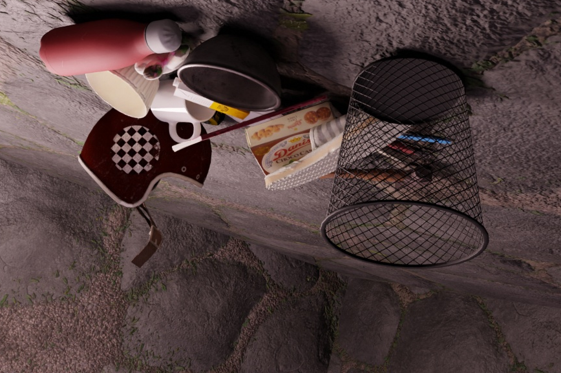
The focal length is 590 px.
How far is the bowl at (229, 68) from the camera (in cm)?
81.5
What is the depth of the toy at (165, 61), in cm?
86.5
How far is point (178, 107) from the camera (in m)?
0.964
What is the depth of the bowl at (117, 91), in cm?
95.8
